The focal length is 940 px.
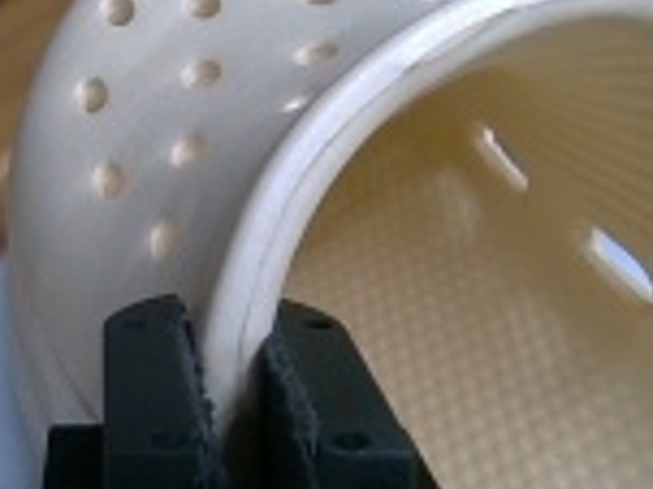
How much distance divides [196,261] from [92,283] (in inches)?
1.15

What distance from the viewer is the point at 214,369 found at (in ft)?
0.312

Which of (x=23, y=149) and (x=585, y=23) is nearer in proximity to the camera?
(x=585, y=23)

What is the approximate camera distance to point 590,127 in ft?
0.634

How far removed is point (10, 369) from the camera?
21.3 centimetres

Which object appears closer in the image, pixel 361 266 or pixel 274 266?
pixel 274 266

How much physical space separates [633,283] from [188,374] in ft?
0.454

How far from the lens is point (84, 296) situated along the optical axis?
15.9 centimetres

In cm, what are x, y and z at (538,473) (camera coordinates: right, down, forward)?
(4.2, 4.7, 20.0)

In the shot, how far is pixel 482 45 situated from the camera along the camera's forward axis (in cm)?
12.1

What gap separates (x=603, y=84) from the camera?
0.182 m

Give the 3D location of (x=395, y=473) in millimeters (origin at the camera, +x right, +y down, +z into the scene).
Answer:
(5, 18, 77)

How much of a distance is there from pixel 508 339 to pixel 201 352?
129 millimetres

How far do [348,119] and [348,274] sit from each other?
0.119 m

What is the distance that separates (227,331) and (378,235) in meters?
0.132

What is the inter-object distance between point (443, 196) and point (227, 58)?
75 millimetres

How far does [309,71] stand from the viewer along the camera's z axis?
15.9cm

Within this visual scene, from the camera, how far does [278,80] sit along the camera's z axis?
16.1cm

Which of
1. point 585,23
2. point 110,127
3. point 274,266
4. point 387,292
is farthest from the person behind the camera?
point 387,292

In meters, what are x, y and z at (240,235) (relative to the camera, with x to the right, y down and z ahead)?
(-0.010, -0.001, 0.101)

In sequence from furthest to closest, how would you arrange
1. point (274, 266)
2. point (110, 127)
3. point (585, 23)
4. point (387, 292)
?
point (387, 292) > point (110, 127) > point (585, 23) > point (274, 266)

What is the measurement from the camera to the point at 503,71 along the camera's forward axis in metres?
0.199
